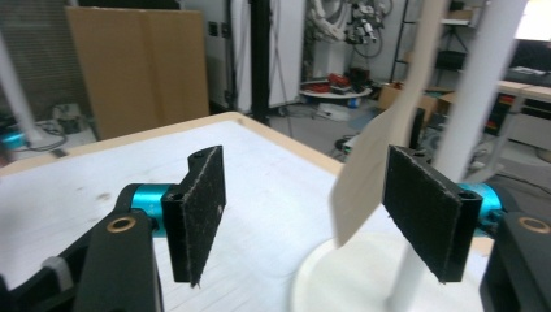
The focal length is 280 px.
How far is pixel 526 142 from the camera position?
5.070 ft

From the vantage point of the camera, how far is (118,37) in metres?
1.660

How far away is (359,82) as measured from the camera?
3178mm

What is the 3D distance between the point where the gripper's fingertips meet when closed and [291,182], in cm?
37.4

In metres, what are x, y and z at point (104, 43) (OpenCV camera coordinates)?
(-0.996, -0.654, 1.637)

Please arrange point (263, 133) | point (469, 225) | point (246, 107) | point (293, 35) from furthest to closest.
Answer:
point (293, 35), point (246, 107), point (263, 133), point (469, 225)

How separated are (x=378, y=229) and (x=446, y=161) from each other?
0.218 meters

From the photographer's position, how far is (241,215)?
0.406 m

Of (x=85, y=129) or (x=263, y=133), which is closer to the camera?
(x=263, y=133)

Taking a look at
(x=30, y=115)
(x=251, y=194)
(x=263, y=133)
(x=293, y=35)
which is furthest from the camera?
(x=293, y=35)

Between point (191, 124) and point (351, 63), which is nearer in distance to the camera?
point (191, 124)

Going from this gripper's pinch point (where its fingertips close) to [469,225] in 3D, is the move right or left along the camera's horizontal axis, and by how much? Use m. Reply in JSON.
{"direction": "right", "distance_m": 0.038}

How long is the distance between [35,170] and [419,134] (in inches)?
72.87

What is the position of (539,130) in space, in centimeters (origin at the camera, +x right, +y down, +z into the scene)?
(140.0, -13.2, 148.5)

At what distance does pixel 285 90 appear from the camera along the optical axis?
270.9 cm

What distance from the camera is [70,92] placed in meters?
2.188

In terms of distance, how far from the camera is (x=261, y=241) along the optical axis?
36.2 centimetres

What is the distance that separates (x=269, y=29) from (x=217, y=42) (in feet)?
2.890

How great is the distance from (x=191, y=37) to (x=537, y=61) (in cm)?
194.1

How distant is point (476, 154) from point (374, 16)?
1.723m

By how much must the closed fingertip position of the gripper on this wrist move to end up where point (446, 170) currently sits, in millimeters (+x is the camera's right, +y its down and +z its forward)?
(107, 4, 77)

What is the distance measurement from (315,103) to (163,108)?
1.646 metres

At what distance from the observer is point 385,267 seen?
0.311 m

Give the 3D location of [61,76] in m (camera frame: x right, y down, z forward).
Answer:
(-1.613, -0.601, 2.117)

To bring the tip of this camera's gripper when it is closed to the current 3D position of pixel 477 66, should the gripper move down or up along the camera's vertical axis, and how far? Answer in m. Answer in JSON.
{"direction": "up", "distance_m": 0.057}

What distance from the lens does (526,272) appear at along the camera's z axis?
50mm
